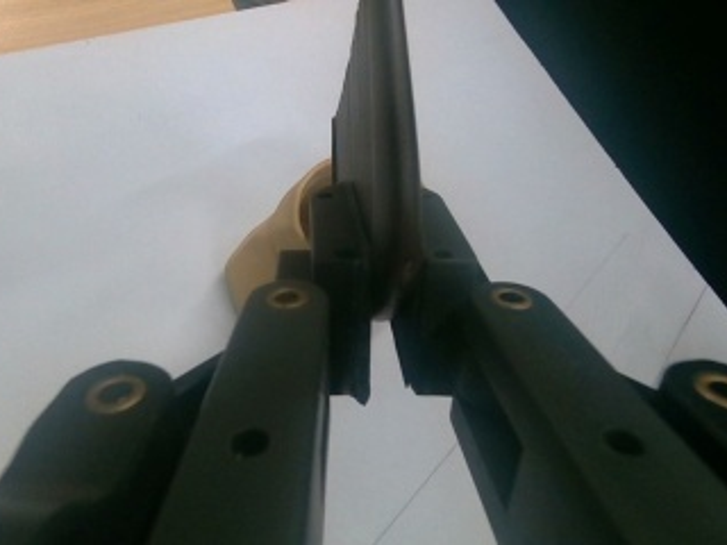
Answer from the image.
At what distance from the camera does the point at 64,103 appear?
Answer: Approximately 9.4 in.
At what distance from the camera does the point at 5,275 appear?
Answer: Approximately 7.8 in.
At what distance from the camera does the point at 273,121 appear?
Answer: Approximately 11.8 in.
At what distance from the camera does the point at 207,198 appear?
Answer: Approximately 10.2 in.
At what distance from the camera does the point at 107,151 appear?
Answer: Approximately 9.5 in.
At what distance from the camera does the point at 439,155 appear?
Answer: Approximately 14.5 in.
